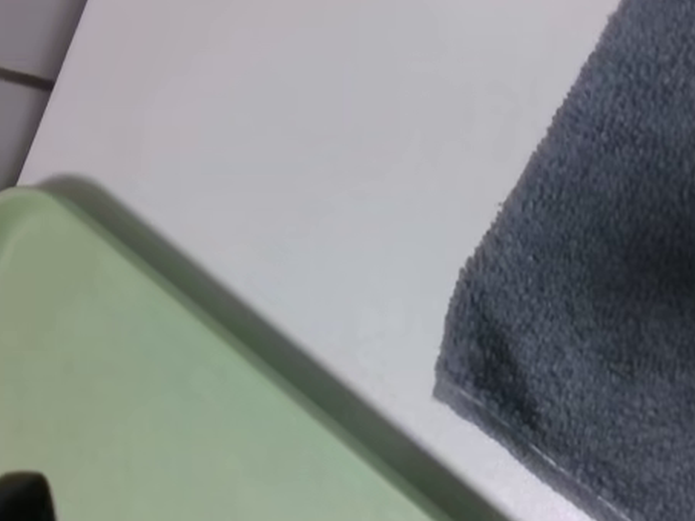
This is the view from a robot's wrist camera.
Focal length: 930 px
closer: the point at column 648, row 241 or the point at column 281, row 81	the point at column 648, row 241
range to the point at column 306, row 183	27.7 centimeters
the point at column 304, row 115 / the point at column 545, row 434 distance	11.8 centimeters
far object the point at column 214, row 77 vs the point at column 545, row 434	the point at column 214, row 77
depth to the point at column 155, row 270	30.4 centimeters
